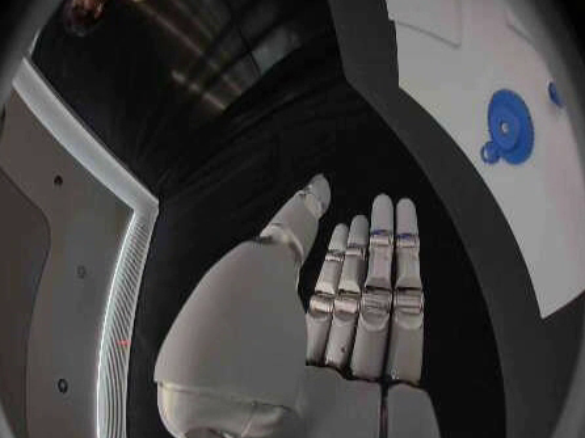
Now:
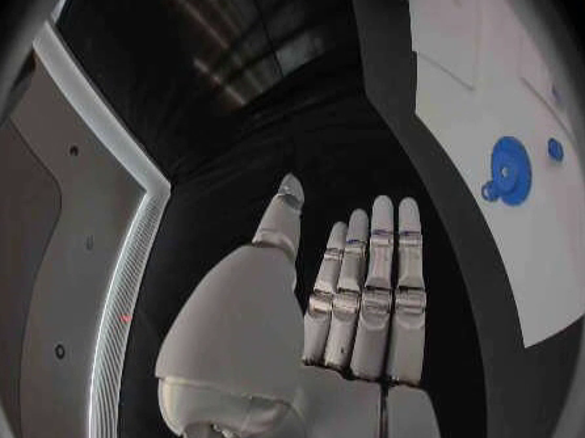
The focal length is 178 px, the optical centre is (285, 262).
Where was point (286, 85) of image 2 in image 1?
[265, 84]
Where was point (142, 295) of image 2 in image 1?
[138, 317]
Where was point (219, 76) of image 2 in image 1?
[197, 84]
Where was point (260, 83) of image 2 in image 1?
[238, 85]
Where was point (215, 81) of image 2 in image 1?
[193, 90]
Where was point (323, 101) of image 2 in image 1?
[304, 95]
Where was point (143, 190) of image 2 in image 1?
[131, 210]
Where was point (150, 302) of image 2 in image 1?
[146, 323]
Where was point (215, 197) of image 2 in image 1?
[203, 207]
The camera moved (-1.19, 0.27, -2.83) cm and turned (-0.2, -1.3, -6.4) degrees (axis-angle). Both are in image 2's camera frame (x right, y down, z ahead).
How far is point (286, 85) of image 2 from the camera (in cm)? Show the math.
Same point in image 1: (265, 84)
Lens distortion: small
Without the rotation = (265, 84) rotated by (0.2, 1.3, 6.4) degrees = (289, 82)
Disparity in x = 289 - 286 = 3 px, too small to triangulate
Depth by eye ≈ 102.0 cm
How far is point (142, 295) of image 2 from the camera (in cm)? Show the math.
Same point in image 1: (138, 317)
Lens distortion: too large to triangulate
Depth by eye ≈ 122.4 cm
